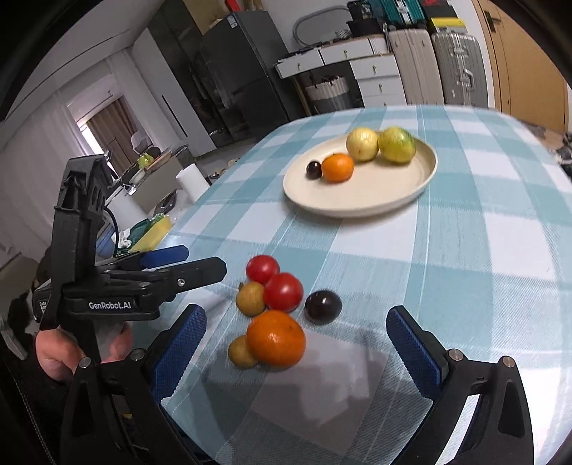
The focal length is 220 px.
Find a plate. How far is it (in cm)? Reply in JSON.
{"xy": [380, 186], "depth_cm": 27.0}
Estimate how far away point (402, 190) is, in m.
0.25
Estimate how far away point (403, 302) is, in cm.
16.5
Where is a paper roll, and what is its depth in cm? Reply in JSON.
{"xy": [189, 178], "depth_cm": 65.4}
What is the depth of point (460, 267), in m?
0.16
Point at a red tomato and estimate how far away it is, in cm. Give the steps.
Pixel: (282, 291)
Edge pixels: (264, 288), (302, 295)
Span in pixels = sqrt((302 - 264)**2 + (295 - 288)**2) = 39 px
Physical span ~ 3.5 cm
Depth = focal length * physical span / span in pixels = 220 * 3.5 / 39 = 19.7 cm
